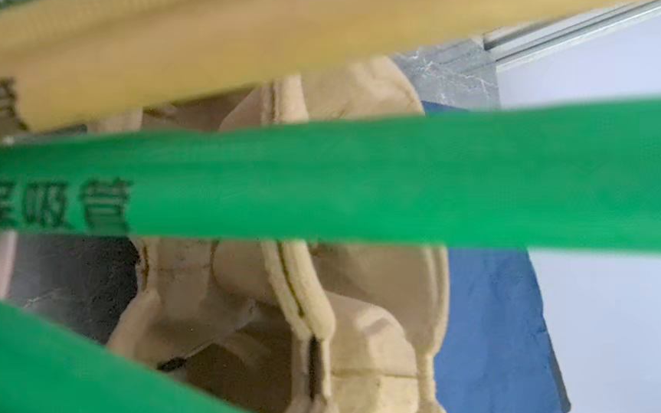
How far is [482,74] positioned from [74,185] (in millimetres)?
583

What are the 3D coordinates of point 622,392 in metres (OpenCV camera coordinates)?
(0.272, 0.171, 0.582)

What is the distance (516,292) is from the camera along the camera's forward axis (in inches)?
14.62

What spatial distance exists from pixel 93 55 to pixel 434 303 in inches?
6.59

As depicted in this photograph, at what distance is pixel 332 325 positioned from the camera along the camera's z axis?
0.136 meters

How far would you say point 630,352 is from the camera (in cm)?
58.4

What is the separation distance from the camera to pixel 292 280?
0.129 m

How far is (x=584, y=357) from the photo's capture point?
601mm

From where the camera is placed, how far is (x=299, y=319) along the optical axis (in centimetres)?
13.2

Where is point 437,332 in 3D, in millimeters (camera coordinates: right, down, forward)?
(34, 41, 191)

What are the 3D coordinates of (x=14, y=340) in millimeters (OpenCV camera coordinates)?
(-35, 14, 50)

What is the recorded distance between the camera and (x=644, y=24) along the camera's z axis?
1.983 feet

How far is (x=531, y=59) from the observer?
65.4 cm

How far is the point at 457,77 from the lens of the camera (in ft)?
1.741

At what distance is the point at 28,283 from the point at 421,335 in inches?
5.43
